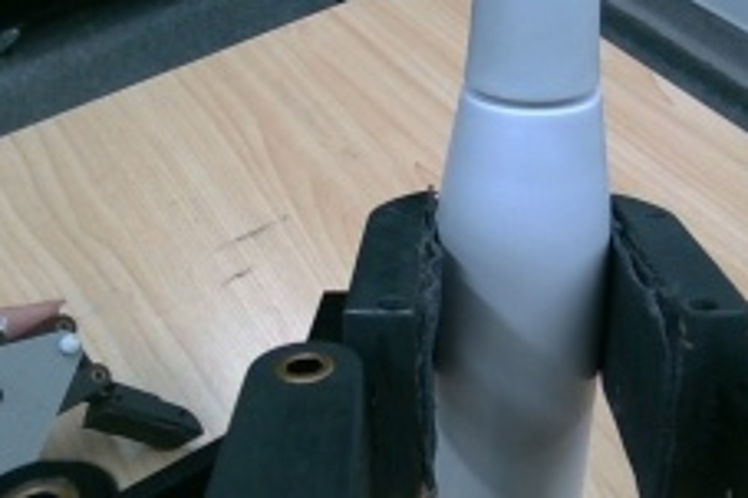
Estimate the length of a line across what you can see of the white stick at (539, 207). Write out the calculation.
Real size: about 2.1 cm
Edge pixels: (440, 206), (608, 208)
Size in the image = sqrt((608 - 440)^2 + (208 - 206)^2) = 168 px
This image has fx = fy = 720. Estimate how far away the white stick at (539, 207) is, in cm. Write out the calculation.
Depth = focal length * real size / size in the image = 720 * 2.1 / 168 = 9.0 cm
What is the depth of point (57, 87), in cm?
136.0
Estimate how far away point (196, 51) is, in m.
1.457
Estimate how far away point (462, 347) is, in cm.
9.6
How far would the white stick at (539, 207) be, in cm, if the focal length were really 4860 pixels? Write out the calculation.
Depth = focal length * real size / size in the image = 4860 * 2.1 / 168 = 60.8 cm
